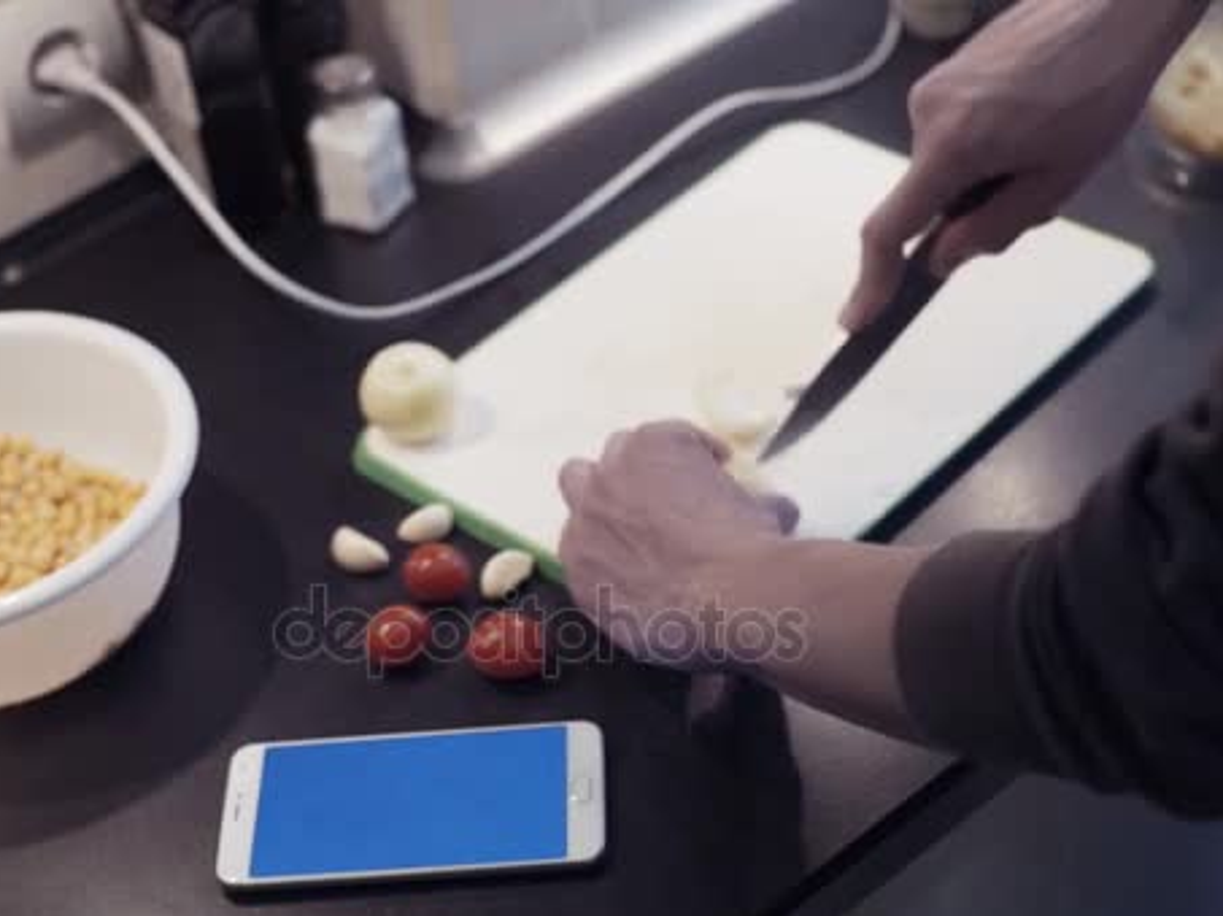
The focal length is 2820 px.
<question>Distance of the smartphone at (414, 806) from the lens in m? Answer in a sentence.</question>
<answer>Its depth is about 1.13 metres.</answer>
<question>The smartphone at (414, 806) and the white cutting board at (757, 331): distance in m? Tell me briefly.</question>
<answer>Around 0.32 metres.</answer>
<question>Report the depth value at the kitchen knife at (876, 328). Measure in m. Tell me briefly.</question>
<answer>1.25 metres from the camera.</answer>
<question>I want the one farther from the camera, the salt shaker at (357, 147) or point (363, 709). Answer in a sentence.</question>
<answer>That would be the salt shaker at (357, 147).</answer>
